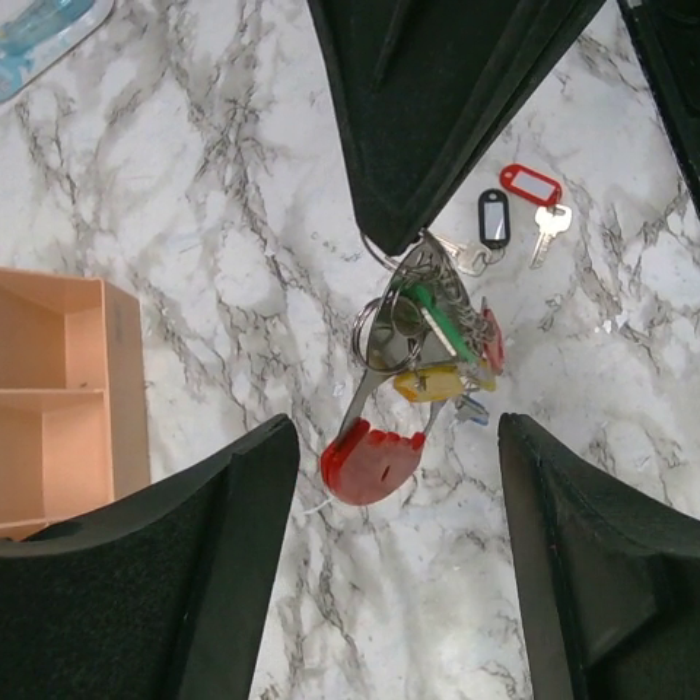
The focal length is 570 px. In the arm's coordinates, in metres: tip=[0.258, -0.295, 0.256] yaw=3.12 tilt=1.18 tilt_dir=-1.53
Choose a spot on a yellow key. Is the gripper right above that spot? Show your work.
Yellow key: pixel (438, 382)
Where the gripper would land: (467, 493)
Offset right in the image ≈ 0.007 m (measured in the arm's xy plane; from this camera angle, the point appears left of the landing spot)
Offset up in the image ≈ 0.020 m
Image right, in the arm's axes = (cos(yaw), sin(yaw)) = (cos(3.12), sin(3.12)) = (-1.000, 0.022)
Image up, in the arm's axes = (-sin(yaw), cos(yaw)) = (-0.022, -1.000)
Move = offset right × image right + offset up × image up = 0.007 × (-1.000, 0.022) + 0.020 × (-0.022, -1.000) = (-0.007, -0.020) m
New position = tip + move = (0.258, -0.295) + (-0.007, -0.020) = (0.251, -0.315) m
Length of the move = √((-0.007)² + (-0.020)²) = 0.021 m
Lined up (within 0.02 m)? 0.021 ≥ 0.02, so no
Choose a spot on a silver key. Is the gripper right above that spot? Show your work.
Silver key: pixel (554, 219)
Where the gripper would land: (467, 493)
Offset right in the image ≈ 0.069 m
Offset up in the image ≈ 0.192 m
Image right, in the arm's axes = (cos(yaw), sin(yaw)) = (cos(3.12), sin(3.12)) = (-1.000, 0.022)
Image up, in the arm's axes = (-sin(yaw), cos(yaw)) = (-0.022, -1.000)
Move = offset right × image right + offset up × image up = 0.069 × (-1.000, 0.022) + 0.192 × (-0.022, -1.000) = (-0.073, -0.190) m
New position = tip + move = (0.258, -0.295) + (-0.073, -0.190) = (0.185, -0.485) m
Length of the move = √((-0.073)² + (-0.190)²) = 0.204 m
Lined up (within 0.02 m)? 0.204 ≥ 0.02, so no
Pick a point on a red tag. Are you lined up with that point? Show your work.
Red tag: pixel (522, 181)
Where the gripper would land: (467, 493)
Offset right in the image ≈ 0.048 m
Offset up in the image ≈ 0.222 m
Image right, in the arm's axes = (cos(yaw), sin(yaw)) = (cos(3.12), sin(3.12)) = (-1.000, 0.022)
Image up, in the arm's axes = (-sin(yaw), cos(yaw)) = (-0.022, -1.000)
Move = offset right × image right + offset up × image up = 0.048 × (-1.000, 0.022) + 0.222 × (-0.022, -1.000) = (-0.053, -0.221) m
New position = tip + move = (0.258, -0.295) + (-0.053, -0.221) = (0.205, -0.516) m
Length of the move = √((-0.053)² + (-0.221)²) = 0.227 m
Lined up (within 0.02 m)? 0.227 ≥ 0.02, so no
